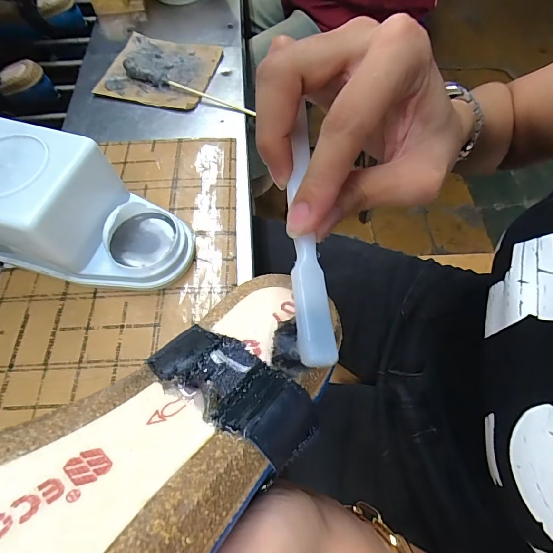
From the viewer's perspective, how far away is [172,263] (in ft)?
1.069

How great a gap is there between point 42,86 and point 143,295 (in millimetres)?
407

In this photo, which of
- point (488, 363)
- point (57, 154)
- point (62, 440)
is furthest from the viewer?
point (57, 154)

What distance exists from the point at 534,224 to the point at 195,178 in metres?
0.322

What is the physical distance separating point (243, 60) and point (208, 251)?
34.2cm

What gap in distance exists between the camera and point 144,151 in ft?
1.381

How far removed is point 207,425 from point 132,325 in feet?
0.806

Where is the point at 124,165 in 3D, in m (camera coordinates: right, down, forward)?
(-0.178, -0.131, 0.409)

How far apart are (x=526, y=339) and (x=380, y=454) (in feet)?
0.809

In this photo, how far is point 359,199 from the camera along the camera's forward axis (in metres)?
0.152

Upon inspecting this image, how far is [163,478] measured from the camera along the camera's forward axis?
9.5 cm

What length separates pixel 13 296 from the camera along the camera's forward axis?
34.5cm

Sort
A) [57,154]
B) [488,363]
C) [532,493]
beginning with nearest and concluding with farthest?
[532,493], [488,363], [57,154]

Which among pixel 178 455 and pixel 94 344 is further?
pixel 94 344

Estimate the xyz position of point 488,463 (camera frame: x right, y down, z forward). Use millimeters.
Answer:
(115, 101, 201)

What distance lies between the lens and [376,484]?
0.379 metres

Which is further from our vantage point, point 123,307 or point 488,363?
point 123,307

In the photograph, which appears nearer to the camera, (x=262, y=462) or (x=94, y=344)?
(x=262, y=462)

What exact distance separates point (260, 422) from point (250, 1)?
102.1cm

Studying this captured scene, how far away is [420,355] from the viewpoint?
1.220 feet

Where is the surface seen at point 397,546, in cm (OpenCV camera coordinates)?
(5.1, 11.4, 16.0)

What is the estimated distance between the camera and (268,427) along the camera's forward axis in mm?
114

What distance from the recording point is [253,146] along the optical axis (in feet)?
1.575
